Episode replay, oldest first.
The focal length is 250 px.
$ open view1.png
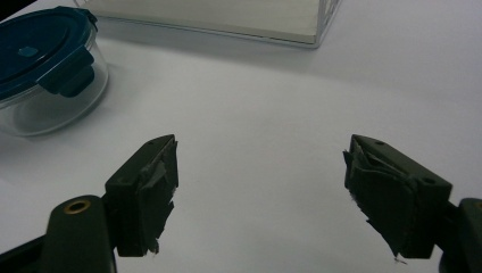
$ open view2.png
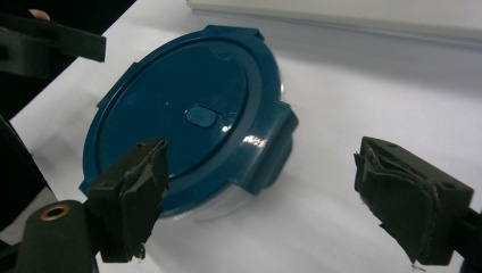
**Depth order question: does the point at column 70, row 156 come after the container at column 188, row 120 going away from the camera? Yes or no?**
yes

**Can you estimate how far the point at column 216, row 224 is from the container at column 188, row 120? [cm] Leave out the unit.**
8.4

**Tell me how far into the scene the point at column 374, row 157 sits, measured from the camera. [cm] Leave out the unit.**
8.3

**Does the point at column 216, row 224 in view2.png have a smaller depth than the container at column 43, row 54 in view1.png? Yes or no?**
yes

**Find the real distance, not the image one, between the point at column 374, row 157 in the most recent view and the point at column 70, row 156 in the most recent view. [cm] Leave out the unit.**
32.1

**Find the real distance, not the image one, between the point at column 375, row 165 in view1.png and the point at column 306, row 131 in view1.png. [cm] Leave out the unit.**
12.8

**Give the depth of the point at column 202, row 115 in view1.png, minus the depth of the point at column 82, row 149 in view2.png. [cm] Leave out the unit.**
-5.2

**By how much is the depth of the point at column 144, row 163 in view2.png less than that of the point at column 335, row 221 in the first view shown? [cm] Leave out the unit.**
8.4

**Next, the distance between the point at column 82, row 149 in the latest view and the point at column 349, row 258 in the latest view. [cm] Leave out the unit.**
29.4

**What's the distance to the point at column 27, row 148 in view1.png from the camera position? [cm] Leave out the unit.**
24.4

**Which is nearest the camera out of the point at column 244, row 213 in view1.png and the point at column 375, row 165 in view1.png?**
point at column 375, row 165 in view1.png

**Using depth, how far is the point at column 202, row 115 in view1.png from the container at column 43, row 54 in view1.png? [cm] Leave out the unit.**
14.5

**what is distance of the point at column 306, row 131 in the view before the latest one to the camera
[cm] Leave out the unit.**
20.8

